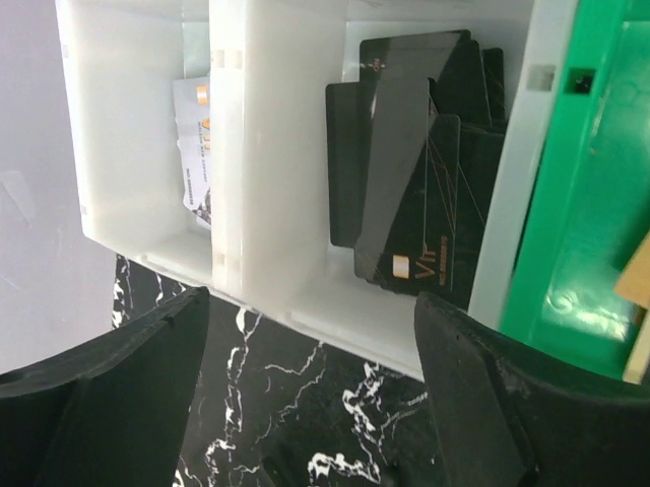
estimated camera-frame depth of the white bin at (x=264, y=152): 20.4 centimetres.
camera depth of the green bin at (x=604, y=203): 18.0 centimetres.
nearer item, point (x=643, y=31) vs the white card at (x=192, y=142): Point (x=643, y=31).
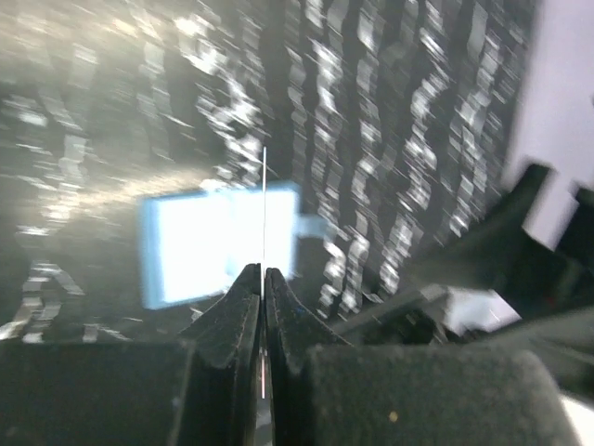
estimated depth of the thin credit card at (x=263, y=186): 38.9 centimetres.
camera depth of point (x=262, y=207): 39.5 centimetres.
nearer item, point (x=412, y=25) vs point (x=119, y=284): Point (x=119, y=284).
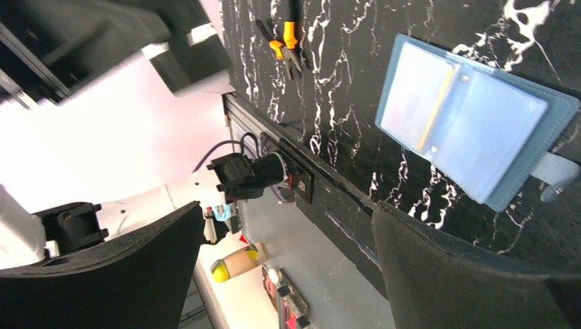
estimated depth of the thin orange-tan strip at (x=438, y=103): 26.6 centimetres.
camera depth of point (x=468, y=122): 24.6 centimetres.
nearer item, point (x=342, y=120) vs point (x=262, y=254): Point (x=342, y=120).
